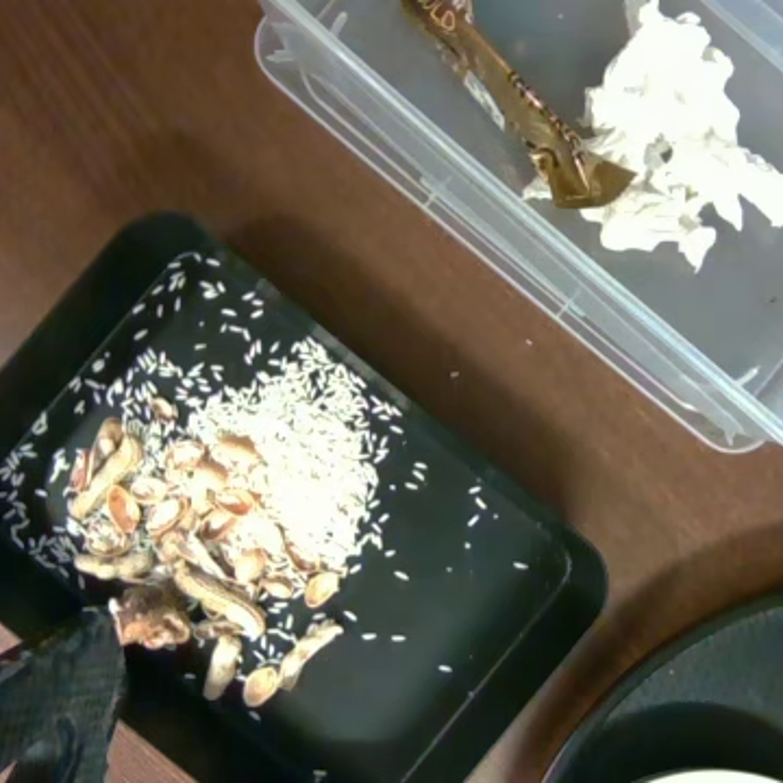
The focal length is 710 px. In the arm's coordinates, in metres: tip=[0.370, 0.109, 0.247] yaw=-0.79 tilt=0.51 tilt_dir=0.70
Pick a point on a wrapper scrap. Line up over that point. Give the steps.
Wrapper scrap: at (525, 118)
Spot straight below the gripper: (444, 490)
Error right in the image: about 0.034 m
Error up in the image: about 0.172 m
Image right, in the arm's axes = (cos(yaw), sin(yaw)) = (cos(-0.79), sin(-0.79)) = (0.704, -0.710)
Image up, in the arm's axes = (-sin(yaw), cos(yaw)) = (0.710, 0.704)
Move = error right * image right + error up * image up = 0.034 * (0.704, -0.710) + 0.172 * (0.710, 0.704) = (0.146, 0.097) m
Goal = tip + move = (0.370, 0.109) + (0.146, 0.097) = (0.516, 0.206) m
Distance to move = sqrt(0.146^2 + 0.097^2) = 0.175 m
Lined up before the move (within 0.02 m)? 0.175 >= 0.02, so no
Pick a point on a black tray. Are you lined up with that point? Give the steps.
Black tray: at (492, 634)
Spot straight below the gripper: (444, 490)
Error right in the image: about 0.025 m
Error up in the image: about -0.070 m
Image right, in the arm's axes = (cos(yaw), sin(yaw)) = (cos(-0.79), sin(-0.79)) = (0.704, -0.710)
Image up, in the arm's axes = (-sin(yaw), cos(yaw)) = (0.710, 0.704)
Move = error right * image right + error up * image up = 0.025 * (0.704, -0.710) + (-0.070) * (0.710, 0.704) = (-0.032, -0.067) m
Goal = tip + move = (0.370, 0.109) + (-0.032, -0.067) = (0.338, 0.042) m
Distance to move = sqrt((-0.032)^2 + (-0.067)^2) = 0.074 m
Lined up (within 0.02 m)? 0.074 >= 0.02, so no
